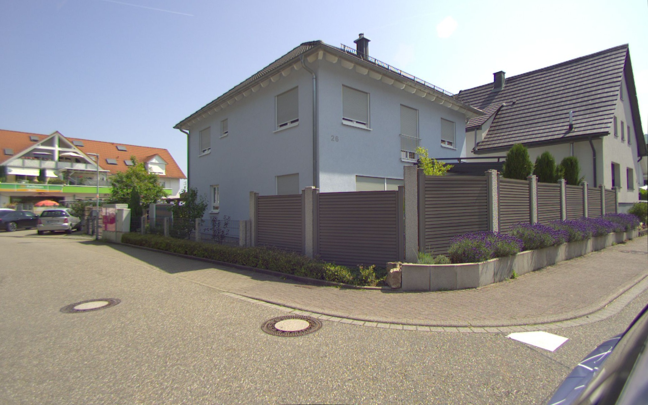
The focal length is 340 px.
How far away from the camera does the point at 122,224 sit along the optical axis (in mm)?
14717

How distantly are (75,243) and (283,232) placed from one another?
1248 centimetres

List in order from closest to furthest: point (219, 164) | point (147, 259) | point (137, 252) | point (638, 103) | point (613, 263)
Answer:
point (613, 263), point (147, 259), point (137, 252), point (219, 164), point (638, 103)

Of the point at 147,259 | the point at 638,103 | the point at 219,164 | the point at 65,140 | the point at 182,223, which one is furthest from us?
the point at 65,140

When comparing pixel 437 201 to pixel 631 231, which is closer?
pixel 437 201

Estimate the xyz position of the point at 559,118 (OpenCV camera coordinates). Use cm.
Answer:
(1254, -401, 1754)

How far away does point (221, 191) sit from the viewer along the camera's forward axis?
15.6 meters

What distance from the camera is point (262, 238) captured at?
355 inches

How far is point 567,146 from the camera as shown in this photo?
16754 millimetres

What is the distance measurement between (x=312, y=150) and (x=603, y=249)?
9039mm

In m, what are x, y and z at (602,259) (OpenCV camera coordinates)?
(7.11, 1.47, 8.43)

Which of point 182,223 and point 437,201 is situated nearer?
point 437,201

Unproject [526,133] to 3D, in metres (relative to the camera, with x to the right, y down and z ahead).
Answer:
(11.18, -3.38, 18.10)

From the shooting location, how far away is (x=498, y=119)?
2058 cm

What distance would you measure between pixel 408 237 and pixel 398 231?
24cm

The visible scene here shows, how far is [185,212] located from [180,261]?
3863mm

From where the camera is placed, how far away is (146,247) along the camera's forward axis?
41.1ft

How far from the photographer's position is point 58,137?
146ft

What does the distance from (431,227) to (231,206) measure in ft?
33.5

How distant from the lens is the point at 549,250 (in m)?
7.62

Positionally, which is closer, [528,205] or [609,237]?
[528,205]

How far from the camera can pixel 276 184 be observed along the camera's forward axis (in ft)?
40.4

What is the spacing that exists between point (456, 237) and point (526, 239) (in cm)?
202
